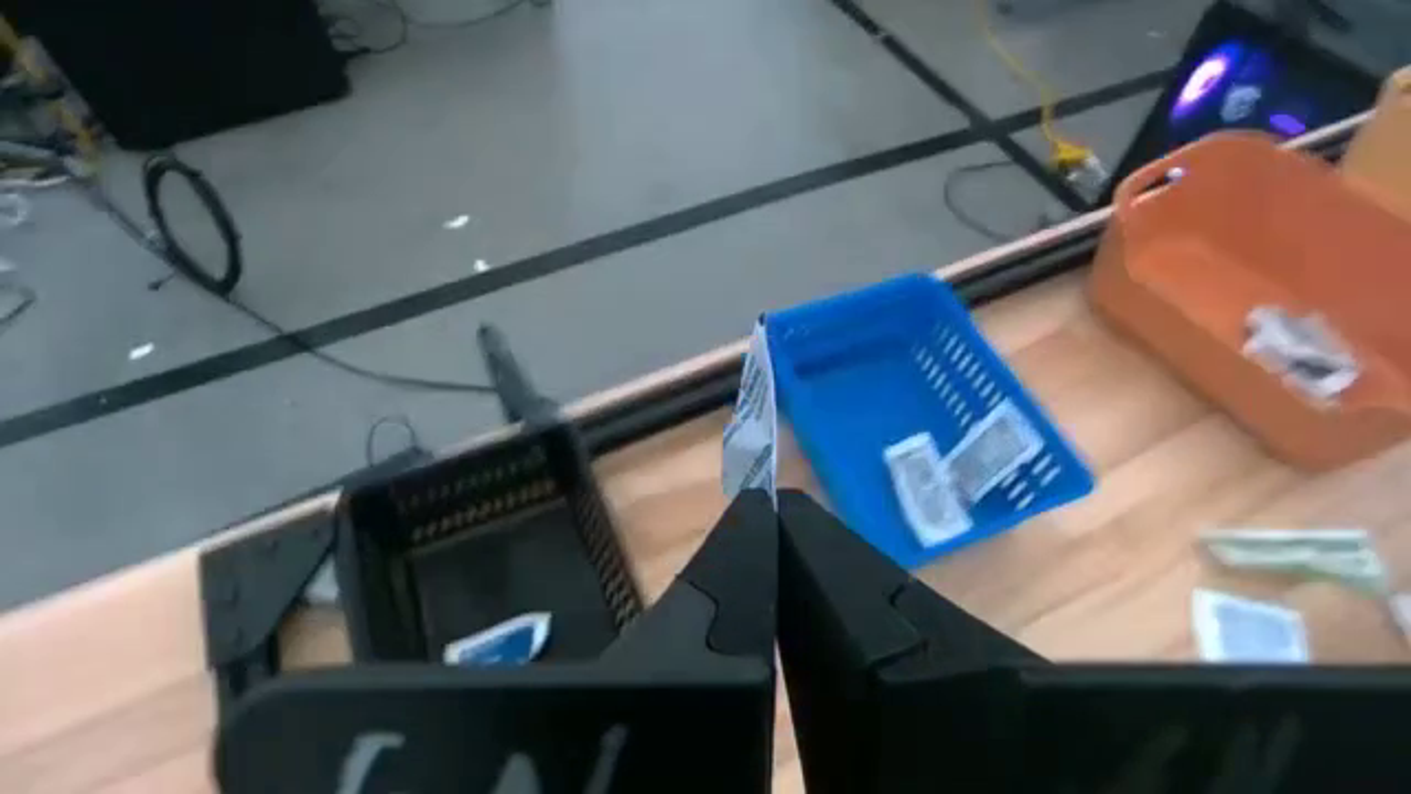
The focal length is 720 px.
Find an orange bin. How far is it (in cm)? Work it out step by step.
Location: (1257, 234)
Edges: (1200, 390), (1359, 192)
Span in the image = sqrt((1359 - 1200)**2 + (390 - 192)**2) = 254 px
True span ~ 15.6 cm
Distance from the camera = focal length * true span / span in the image = 720 * 15.6 / 254 = 44.2 cm
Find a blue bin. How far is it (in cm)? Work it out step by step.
Location: (860, 340)
Edges: (813, 464), (1004, 363)
Span in the image = sqrt((1004 - 813)**2 + (464 - 363)**2) = 216 px
True span ~ 11.4 cm
Distance from the camera = focal length * true span / span in the image = 720 * 11.4 / 216 = 38.0 cm
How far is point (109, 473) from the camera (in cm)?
132.1
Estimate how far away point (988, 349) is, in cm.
37.6
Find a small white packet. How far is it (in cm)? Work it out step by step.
Location: (1251, 631)
Edges: (1193, 626), (1304, 626)
Span in the image = 1304 - 1193 = 111 px
True span ~ 5.5 cm
Distance from the camera = focal length * true span / span in the image = 720 * 5.5 / 111 = 35.7 cm
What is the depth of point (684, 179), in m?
1.852
